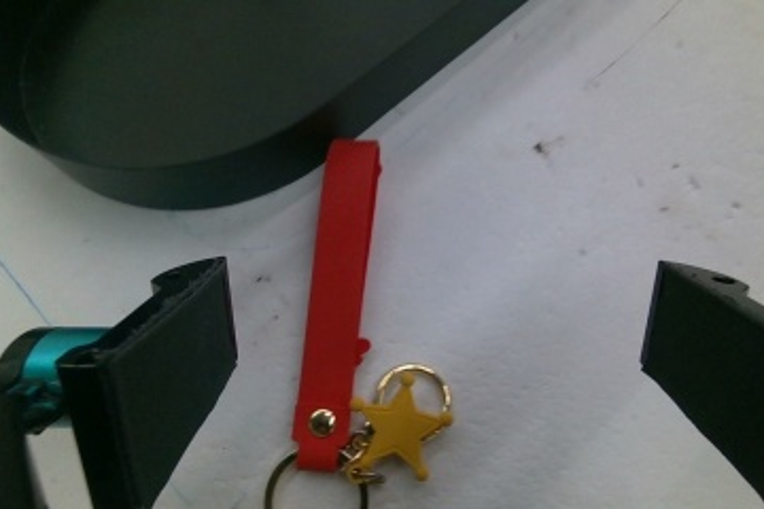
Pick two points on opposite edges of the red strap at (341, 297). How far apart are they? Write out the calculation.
True span ≈ 10.5 cm
Edge pixels: (320, 469), (360, 143)
Apparent span = √((360 - 320)² + (469 - 143)²) = 328 px
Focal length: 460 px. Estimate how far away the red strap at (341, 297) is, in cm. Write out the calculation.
Distance = focal length × true span / apparent span = 460 × 10.5 / 328 = 14.7 cm
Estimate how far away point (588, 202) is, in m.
0.170
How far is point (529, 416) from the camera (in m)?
0.143
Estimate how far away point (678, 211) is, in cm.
16.9
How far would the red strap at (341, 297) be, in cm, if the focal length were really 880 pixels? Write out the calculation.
Distance = focal length × true span / apparent span = 880 × 10.5 / 328 = 28.2 cm
